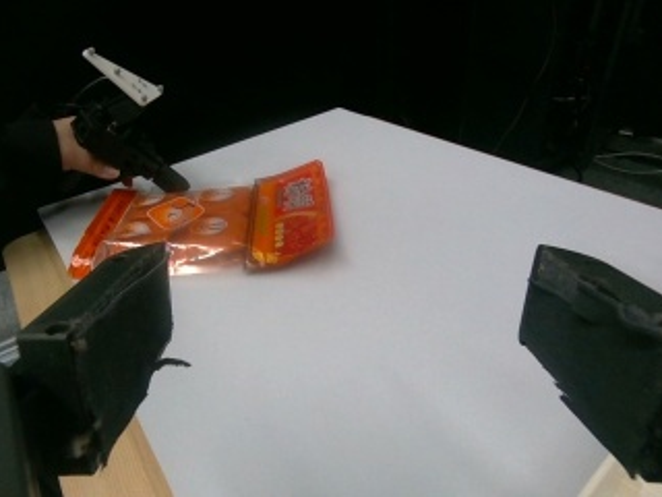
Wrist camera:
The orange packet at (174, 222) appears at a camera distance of 47.4 cm.
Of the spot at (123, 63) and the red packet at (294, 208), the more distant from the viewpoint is the spot at (123, 63).
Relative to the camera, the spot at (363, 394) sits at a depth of 30.3 cm.
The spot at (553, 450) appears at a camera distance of 26.6 cm.
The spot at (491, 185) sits 52.8 cm from the camera.
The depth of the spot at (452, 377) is 31.2 cm.
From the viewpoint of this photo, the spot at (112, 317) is 7.0 cm away.
